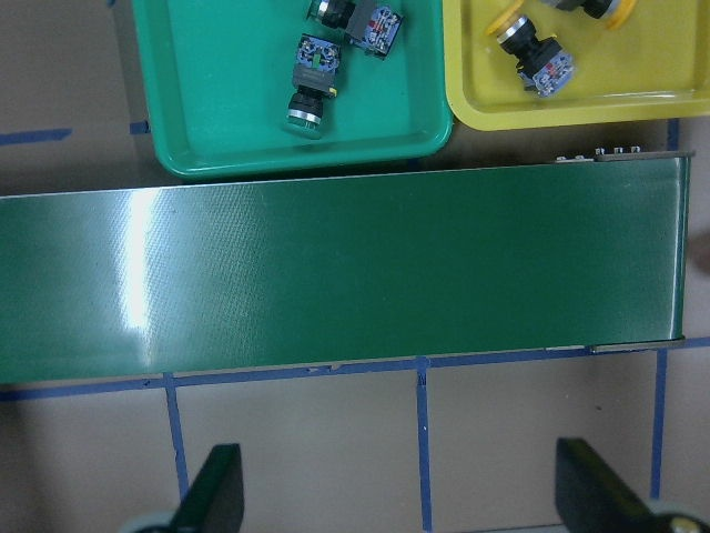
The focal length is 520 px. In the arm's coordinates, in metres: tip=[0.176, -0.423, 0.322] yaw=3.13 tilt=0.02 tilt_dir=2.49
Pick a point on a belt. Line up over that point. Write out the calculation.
Belt: pixel (333, 278)
Spot straight below the gripper: (367, 299)
Offset right in the image ≈ -0.027 m
Offset up in the image ≈ 0.018 m
Image right, in the arm's axes = (cos(yaw), sin(yaw)) = (cos(3.13), sin(3.13)) = (-1.000, 0.012)
Image up, in the arm's axes = (-sin(yaw), cos(yaw)) = (-0.012, -1.000)
Move = offset right * image right + offset up * image up = -0.027 * (-1.000, 0.012) + 0.018 * (-0.012, -1.000) = (0.027, -0.018) m
Target = tip + move = (0.176, -0.423) + (0.027, -0.018) = (0.203, -0.441) m
Distance to move = sqrt(0.027^2 + (-0.018)^2) = 0.032 m
Lined up before moving (within 0.02 m)? 0.032 >= 0.02, so no
